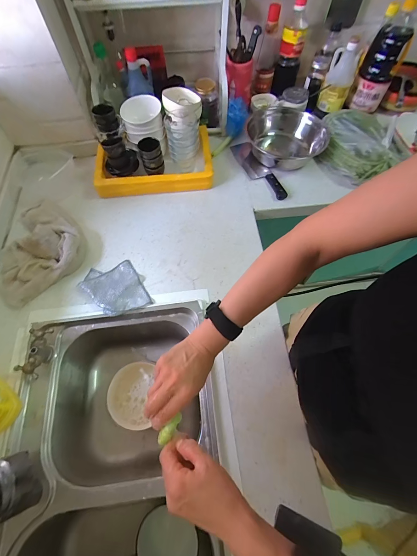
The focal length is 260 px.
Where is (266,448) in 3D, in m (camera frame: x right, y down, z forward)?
(0.108, 0.317, 0.483)

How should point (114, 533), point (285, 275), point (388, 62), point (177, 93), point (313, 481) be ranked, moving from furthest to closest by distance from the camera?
point (388, 62), point (177, 93), point (114, 533), point (313, 481), point (285, 275)

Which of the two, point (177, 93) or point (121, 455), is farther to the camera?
point (177, 93)

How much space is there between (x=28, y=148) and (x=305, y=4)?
990 mm

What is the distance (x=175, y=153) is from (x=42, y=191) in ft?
1.41

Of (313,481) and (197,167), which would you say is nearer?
(313,481)

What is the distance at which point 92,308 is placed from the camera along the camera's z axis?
0.61 metres

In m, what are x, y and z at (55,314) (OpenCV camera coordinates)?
(-0.350, 0.084, 0.593)

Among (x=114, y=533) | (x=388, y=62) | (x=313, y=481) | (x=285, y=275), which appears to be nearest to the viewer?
(x=285, y=275)

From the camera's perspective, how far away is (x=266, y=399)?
1.710ft

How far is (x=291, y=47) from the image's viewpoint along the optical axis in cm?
86.0

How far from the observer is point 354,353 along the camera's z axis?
35.6 centimetres

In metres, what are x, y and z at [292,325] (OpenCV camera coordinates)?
(0.193, 0.109, 0.595)

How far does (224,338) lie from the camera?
1.262 ft

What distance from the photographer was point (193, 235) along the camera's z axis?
70.8cm

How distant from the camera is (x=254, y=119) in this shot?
2.739 ft

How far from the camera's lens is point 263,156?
81.5 cm

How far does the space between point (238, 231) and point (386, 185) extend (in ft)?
1.57

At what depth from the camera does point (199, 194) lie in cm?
78.0

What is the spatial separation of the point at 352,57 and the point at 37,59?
3.032 ft

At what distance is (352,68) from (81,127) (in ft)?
3.02

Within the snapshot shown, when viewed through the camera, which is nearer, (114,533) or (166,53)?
(114,533)

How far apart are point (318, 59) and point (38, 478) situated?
1.32 metres
